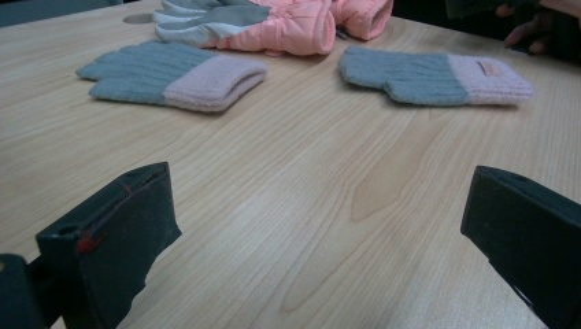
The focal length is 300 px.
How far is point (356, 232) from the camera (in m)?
0.151
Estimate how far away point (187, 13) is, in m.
0.338
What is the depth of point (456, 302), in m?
0.126
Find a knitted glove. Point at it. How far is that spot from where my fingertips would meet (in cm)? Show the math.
Where the fingertips would meet: at (315, 184), depth ≈ 11.4 cm
Knitted glove: at (424, 78), depth ≈ 26.4 cm
Forward = object depth − fingertip depth = 26.4 − 11.4 = 15.0 cm
Right of the fingertips ≈ 10.9 cm
Down from the fingertips ≈ -8.4 cm
Total distance = √(forward² + right² + down²) = √(15.0² + 10.9² + (-8.4)²) = 20.4 cm
